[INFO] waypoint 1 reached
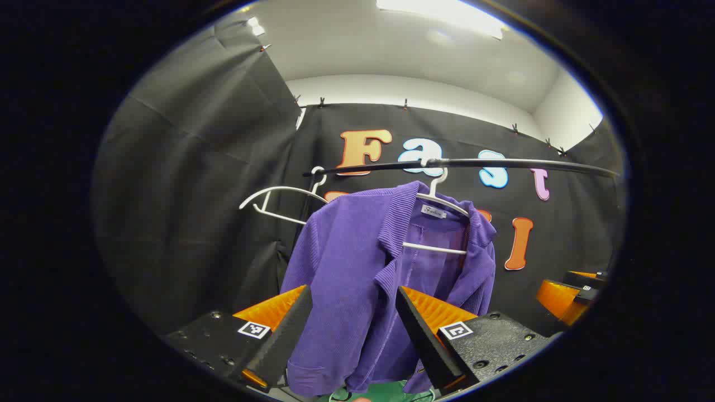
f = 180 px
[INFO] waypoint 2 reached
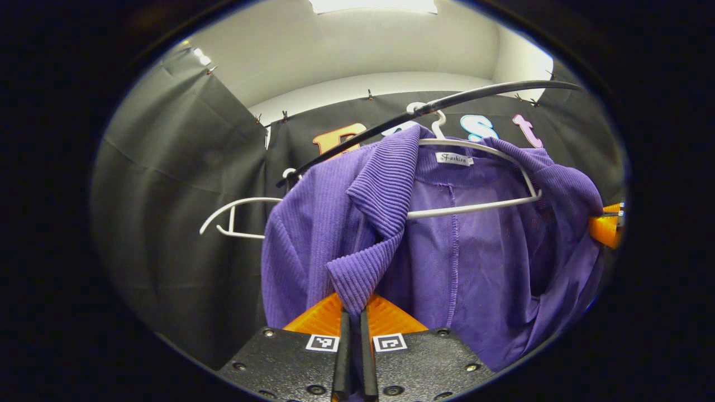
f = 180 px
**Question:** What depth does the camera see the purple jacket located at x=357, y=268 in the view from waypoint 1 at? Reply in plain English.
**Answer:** I'd estimate 234 mm.

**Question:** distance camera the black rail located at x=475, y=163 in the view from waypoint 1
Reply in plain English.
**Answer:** Approximately 258 mm.

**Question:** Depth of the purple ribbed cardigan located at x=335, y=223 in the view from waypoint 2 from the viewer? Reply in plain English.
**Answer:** It's roughly 127 mm from the lens.

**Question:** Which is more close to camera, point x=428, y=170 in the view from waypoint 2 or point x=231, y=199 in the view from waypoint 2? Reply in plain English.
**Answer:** Point x=428, y=170 in the view from waypoint 2 is nearer.

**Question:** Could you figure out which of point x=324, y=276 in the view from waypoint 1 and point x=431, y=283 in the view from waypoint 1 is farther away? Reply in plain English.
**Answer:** Probably point x=431, y=283 in the view from waypoint 1.

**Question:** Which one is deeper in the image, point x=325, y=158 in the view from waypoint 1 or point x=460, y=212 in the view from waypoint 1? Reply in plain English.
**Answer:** The farther one is point x=325, y=158 in the view from waypoint 1.

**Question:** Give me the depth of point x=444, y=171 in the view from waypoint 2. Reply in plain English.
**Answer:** About 168 mm from the camera.

